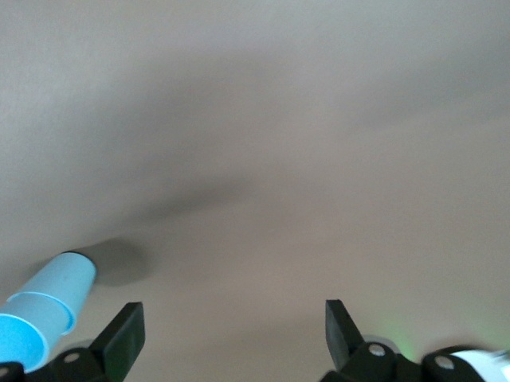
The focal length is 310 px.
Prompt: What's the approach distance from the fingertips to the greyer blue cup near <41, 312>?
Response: About 13.9 cm.

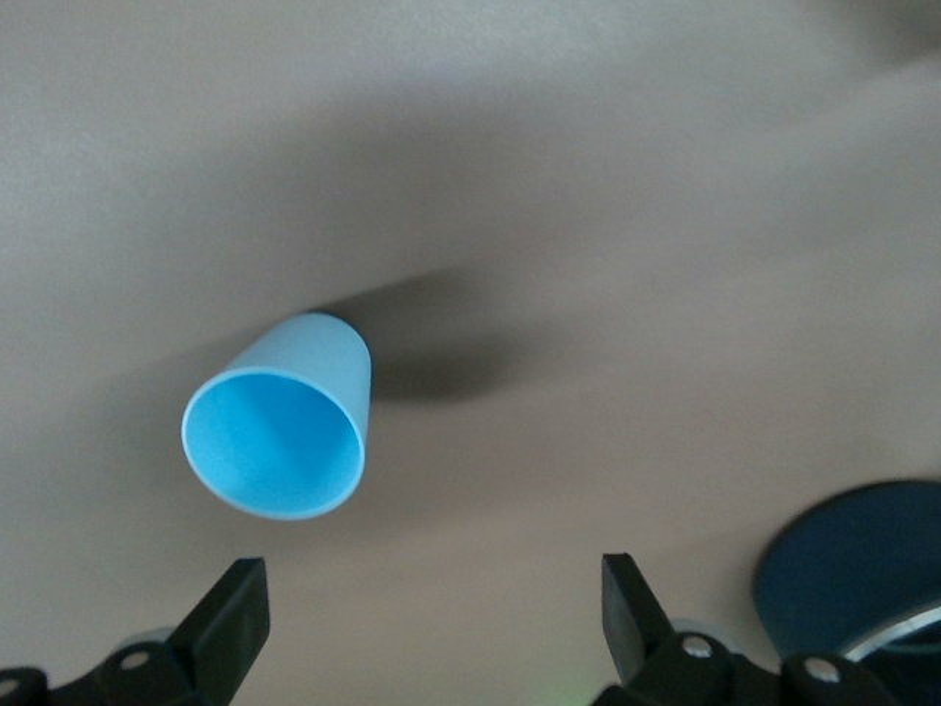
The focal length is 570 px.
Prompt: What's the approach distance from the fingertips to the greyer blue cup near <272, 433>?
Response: About 12.9 cm.

